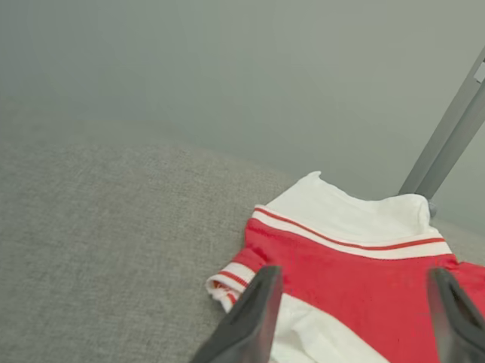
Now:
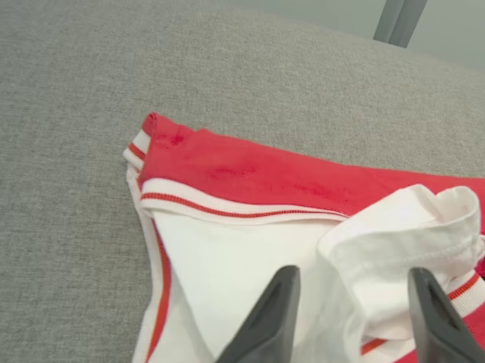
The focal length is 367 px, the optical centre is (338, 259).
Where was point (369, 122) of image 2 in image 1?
hidden
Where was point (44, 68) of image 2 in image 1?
[60, 296]
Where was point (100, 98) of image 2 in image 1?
[130, 352]
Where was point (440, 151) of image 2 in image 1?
out of view
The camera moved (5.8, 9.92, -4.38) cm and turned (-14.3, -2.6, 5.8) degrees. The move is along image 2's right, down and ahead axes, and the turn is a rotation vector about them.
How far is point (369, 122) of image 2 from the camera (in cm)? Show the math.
In image 1: hidden, so can't triangulate
Depth: about 26.5 cm
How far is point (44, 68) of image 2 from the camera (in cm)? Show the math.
In image 1: (60, 296)
Lens distortion: too large to triangulate
Depth: about 20.4 cm
